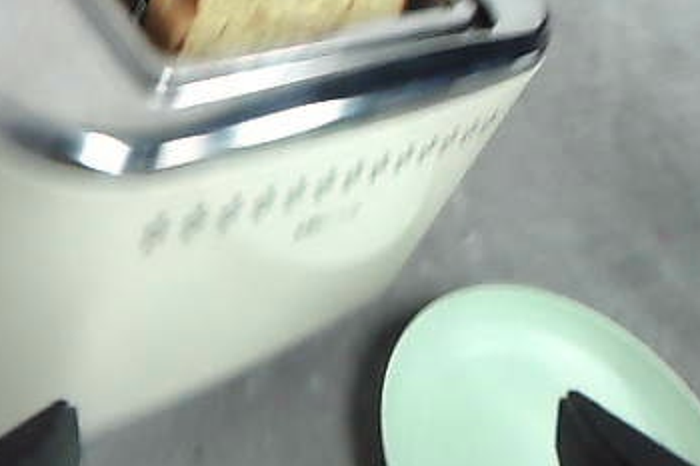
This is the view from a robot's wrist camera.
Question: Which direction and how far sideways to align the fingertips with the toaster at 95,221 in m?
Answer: left: 0.065 m

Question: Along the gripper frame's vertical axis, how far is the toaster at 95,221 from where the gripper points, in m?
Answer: down: 0.024 m

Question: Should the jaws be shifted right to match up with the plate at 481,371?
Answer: yes

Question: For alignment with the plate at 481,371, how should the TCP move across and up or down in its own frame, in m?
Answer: right: 0.085 m and down: 0.185 m

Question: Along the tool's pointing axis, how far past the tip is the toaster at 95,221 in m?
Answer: 0.134 m

